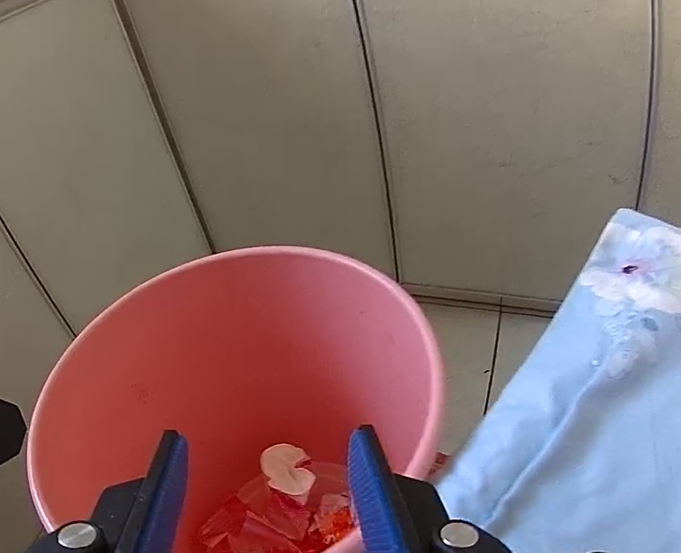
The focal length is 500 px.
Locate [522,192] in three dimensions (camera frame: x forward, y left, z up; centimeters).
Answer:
(70.7, -27.5, 12.8)

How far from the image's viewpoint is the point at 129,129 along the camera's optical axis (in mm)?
744

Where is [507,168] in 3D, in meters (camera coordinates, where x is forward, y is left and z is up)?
(0.692, -0.247, 0.159)

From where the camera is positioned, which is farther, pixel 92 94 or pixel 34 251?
pixel 92 94

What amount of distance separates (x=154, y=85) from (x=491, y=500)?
822 mm

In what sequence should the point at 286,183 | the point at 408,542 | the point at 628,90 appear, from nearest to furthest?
the point at 408,542 < the point at 628,90 < the point at 286,183

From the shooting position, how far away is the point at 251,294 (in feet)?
1.083

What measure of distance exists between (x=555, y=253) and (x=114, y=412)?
27.25 inches

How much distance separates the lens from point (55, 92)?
0.587 metres

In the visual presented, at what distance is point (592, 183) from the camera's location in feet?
2.148

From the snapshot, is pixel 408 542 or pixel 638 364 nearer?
pixel 408 542

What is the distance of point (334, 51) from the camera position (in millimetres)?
657

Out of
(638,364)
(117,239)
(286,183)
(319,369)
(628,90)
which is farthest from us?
(286,183)

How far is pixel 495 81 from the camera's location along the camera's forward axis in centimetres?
61.4

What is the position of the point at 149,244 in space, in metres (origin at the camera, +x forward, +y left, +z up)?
(0.822, 0.331, 0.059)

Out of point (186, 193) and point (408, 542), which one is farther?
point (186, 193)

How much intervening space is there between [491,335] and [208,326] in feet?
2.103

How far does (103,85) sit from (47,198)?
0.211m

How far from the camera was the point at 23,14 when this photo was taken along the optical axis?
0.507 metres

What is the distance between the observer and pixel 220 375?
35.8cm

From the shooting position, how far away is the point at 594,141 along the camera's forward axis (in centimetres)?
61.3

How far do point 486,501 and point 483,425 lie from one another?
0.133ft

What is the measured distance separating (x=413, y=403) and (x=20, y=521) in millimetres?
658
